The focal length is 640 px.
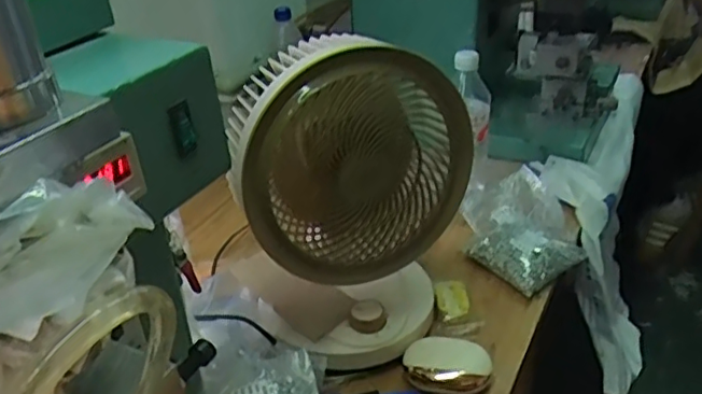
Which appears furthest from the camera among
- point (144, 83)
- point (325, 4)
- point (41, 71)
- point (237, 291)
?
point (325, 4)

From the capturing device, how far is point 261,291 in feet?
2.43

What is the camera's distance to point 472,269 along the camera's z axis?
0.82 metres

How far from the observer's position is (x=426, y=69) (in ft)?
1.87

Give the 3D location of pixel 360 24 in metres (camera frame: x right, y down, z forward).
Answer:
(0.018, -0.340, 1.268)

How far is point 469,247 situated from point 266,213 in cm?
36.1

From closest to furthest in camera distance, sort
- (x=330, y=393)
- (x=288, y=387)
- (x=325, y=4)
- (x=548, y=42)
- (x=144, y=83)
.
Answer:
1. (x=144, y=83)
2. (x=288, y=387)
3. (x=330, y=393)
4. (x=548, y=42)
5. (x=325, y=4)

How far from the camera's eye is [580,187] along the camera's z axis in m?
0.97

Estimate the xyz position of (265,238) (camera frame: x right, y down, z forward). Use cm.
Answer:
(-7.6, 3.7, 57.2)

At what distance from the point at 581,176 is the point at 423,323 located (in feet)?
1.52

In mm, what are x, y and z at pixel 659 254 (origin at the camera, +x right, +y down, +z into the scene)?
(1029, 192, 2152)

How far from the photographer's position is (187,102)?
1.178ft

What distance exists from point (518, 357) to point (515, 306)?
81 mm

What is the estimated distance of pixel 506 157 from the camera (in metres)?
1.11

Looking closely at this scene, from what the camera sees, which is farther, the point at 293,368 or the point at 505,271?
the point at 505,271

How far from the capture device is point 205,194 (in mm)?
991

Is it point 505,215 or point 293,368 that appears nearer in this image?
point 293,368

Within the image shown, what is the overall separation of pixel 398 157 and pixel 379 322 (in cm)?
17.9

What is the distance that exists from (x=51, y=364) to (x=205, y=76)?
8.63 inches

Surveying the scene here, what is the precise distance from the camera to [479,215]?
90.3 cm

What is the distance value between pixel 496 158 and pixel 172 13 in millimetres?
639

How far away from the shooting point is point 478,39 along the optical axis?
39.31 inches

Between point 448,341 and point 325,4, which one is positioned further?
point 325,4
